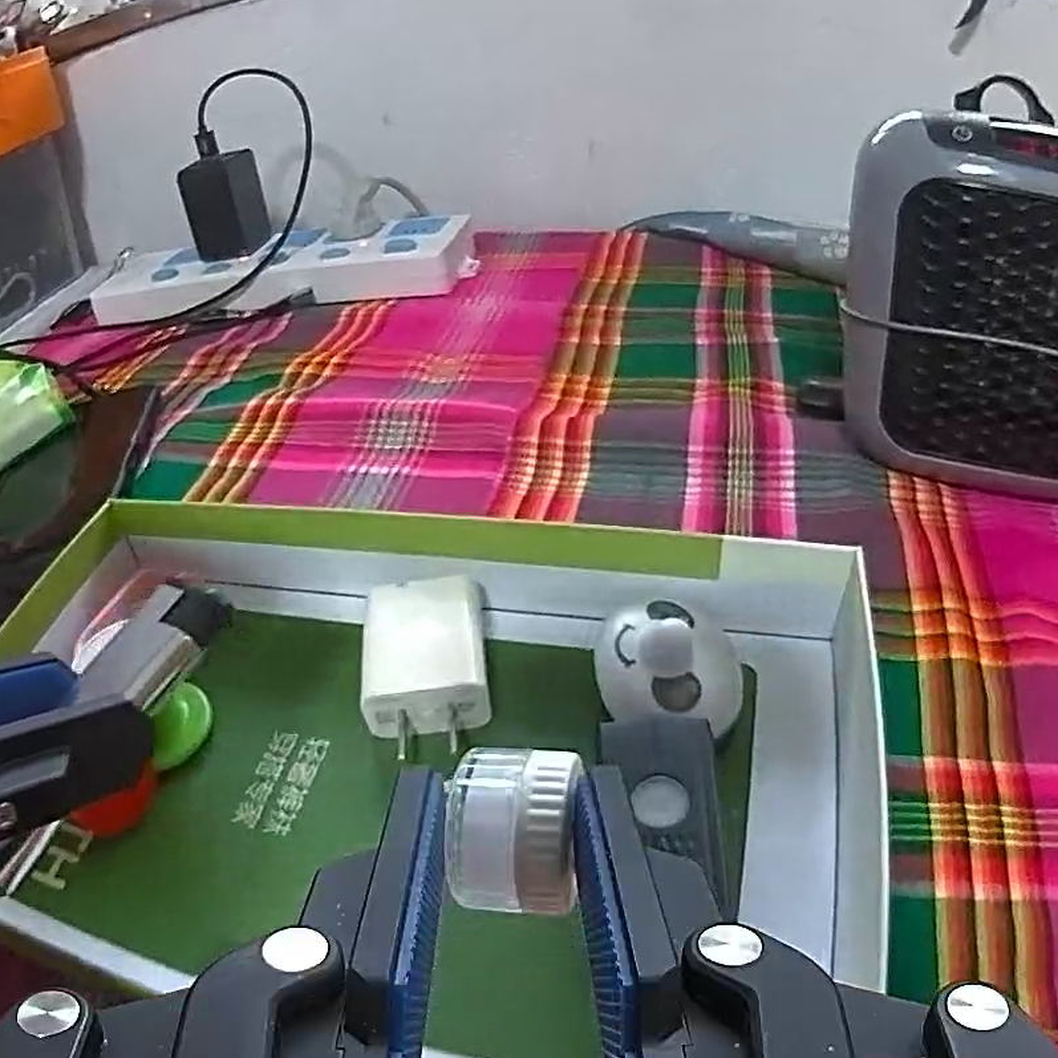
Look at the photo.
> To slide the grey heater toward the centre of the photo, which side of it should you push on, left or right?
right
> Would `dist(the white lid) > dist(the white charger plug)` evaluate to true, with dist measured from the camera?
no
> If this photo were mirrored by mistake, on which side of the grey heater would the white lid appear, left or right?
right
> Which is nearer to bumping into the bottom border of the picture: the white charger plug or the grey heater?
the white charger plug
